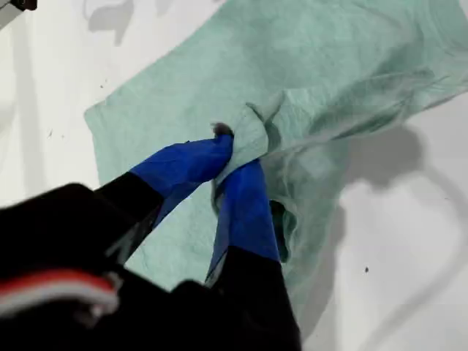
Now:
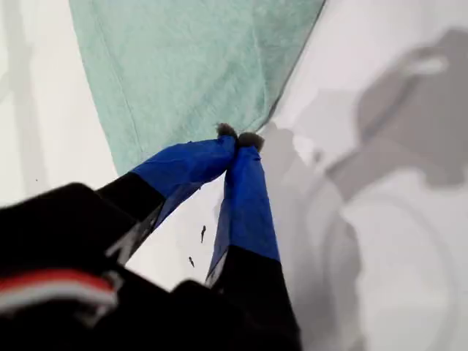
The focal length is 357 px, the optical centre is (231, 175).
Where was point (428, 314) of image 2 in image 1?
out of view
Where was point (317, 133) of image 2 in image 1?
out of view
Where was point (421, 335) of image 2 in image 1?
out of view
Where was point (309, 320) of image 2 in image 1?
out of view
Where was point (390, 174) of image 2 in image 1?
out of view
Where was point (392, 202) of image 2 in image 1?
out of view
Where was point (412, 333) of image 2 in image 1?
out of view
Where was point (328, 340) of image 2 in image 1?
out of view
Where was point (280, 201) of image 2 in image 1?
out of view
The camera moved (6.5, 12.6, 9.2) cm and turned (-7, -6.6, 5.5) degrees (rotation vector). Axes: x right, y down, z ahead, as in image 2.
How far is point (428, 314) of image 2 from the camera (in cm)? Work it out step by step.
Same point in image 1: out of view, so can't triangulate
Depth by eye ≈ 15.1 cm
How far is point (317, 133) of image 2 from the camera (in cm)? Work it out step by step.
Same point in image 1: out of view, so can't triangulate
Depth by eye ≈ 18.0 cm
